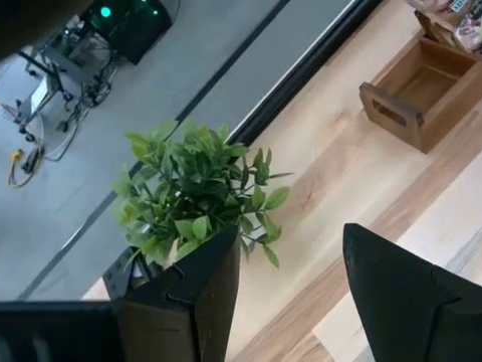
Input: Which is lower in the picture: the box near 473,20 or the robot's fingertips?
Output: the robot's fingertips
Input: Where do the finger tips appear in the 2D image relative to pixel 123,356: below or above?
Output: above
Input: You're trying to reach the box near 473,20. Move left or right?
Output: right
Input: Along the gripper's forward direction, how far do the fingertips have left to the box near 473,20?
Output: 233 mm
